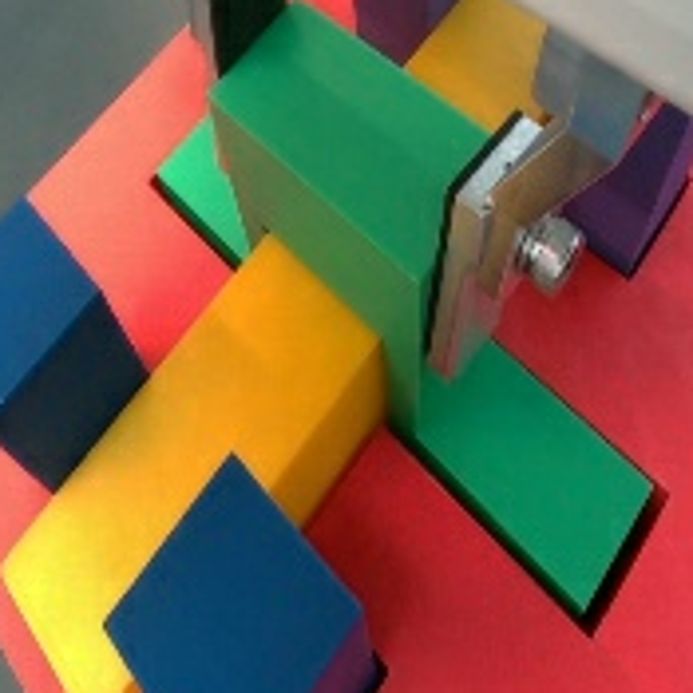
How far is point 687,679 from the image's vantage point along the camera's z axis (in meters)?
0.14

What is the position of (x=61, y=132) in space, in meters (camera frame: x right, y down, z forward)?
(-0.137, -0.077, 0.289)

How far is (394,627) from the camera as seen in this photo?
0.15 m

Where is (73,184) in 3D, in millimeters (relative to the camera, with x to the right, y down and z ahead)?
(-93, -41, 205)

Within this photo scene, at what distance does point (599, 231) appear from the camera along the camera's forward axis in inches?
6.71

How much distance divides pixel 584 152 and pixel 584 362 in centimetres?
7.0

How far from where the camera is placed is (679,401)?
15.9cm

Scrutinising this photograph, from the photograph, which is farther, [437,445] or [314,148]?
[437,445]

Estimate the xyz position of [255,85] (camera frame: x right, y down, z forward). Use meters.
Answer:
(-0.021, -0.045, 0.143)

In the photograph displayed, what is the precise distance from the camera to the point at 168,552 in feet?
0.33

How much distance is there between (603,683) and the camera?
0.14 m

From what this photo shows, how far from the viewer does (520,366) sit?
0.17 m

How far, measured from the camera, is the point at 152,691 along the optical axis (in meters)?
0.09

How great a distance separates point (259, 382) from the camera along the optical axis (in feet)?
0.46

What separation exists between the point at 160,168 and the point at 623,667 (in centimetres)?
17.1

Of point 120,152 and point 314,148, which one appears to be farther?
point 120,152

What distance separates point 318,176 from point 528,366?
73 mm

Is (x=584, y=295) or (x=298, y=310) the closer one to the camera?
(x=298, y=310)

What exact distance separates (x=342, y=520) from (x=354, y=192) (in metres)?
0.06

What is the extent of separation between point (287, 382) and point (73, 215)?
106 millimetres

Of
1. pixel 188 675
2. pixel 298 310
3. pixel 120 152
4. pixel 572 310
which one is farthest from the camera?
pixel 120 152

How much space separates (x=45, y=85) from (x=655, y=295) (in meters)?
0.28

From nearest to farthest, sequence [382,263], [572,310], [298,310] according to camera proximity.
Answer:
[382,263]
[298,310]
[572,310]
